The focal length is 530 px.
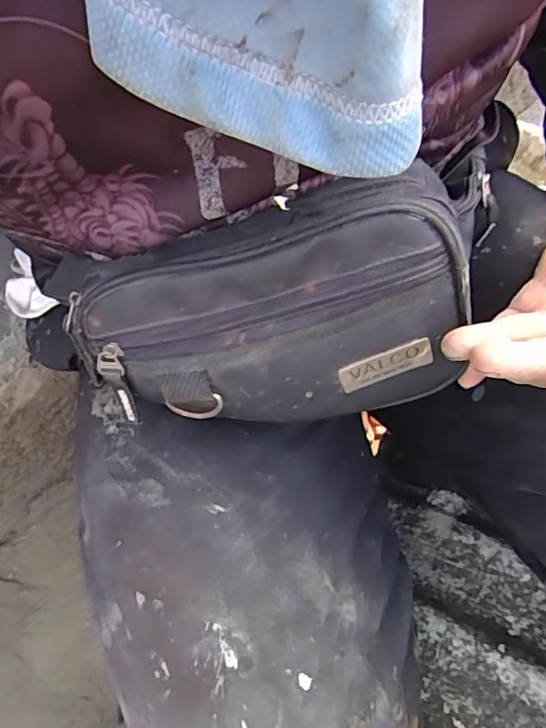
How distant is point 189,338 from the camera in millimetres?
246

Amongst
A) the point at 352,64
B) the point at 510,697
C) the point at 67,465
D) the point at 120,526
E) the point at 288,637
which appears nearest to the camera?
the point at 352,64

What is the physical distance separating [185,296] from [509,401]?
18.7cm

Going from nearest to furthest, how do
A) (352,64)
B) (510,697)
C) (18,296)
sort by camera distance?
(352,64) < (510,697) < (18,296)

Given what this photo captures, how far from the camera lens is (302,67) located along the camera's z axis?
5.86 inches

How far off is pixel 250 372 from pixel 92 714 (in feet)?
1.41

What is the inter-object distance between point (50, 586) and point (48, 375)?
225 mm

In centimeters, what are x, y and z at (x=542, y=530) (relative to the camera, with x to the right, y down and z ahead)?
(14.3, 8.8, 28.5)

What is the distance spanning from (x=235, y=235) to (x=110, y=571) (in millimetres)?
195

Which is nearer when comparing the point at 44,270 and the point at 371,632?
the point at 371,632

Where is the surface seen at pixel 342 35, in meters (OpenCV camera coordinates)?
(0.018, -0.084, 0.137)

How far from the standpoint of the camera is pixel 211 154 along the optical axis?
20.0cm

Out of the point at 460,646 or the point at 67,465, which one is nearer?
the point at 460,646

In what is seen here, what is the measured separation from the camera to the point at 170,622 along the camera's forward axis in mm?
267

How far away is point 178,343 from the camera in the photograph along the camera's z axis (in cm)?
24.8

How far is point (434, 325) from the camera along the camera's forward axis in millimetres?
255

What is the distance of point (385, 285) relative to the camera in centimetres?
23.7

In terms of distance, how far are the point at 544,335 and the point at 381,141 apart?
13.9cm

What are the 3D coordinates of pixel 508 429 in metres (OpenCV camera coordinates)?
(0.129, 0.036, 0.293)

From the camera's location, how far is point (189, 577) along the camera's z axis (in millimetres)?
270

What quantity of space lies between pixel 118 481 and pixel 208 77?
22.5 centimetres

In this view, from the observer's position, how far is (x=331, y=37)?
14.0 centimetres
